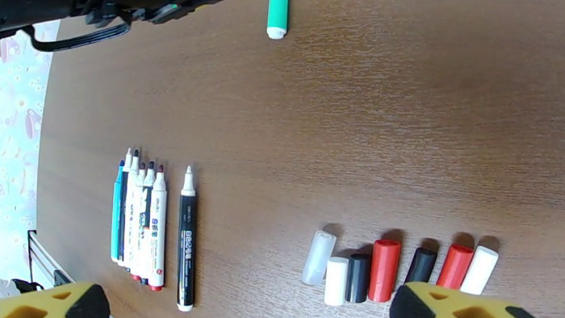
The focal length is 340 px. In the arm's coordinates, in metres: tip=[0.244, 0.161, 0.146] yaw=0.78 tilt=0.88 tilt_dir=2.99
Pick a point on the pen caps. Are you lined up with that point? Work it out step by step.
Pen caps: pixel (384, 269)
Spot straight below the gripper: (383, 242)
Gap right in the image ≈ 0.002 m
Gap up in the image ≈ -0.018 m
Image right, in the arm's axes = (cos(yaw), sin(yaw)) = (cos(0.78), sin(0.78)) = (0.711, 0.703)
Image up, in the arm's axes = (-sin(yaw), cos(yaw)) = (-0.703, 0.711)
Move = gap right · image right + gap up · image up = 0.002 · (0.711, 0.703) + (-0.018) · (-0.703, 0.711) = (0.014, -0.011) m
Target = tip + move = (0.244, 0.161) + (0.014, -0.011) = (0.258, 0.150) m
Length of the move = √(0.014² + (-0.011)²) = 0.018 m
Lined up (within 0.02 m)? 0.018 < 0.02, so yes
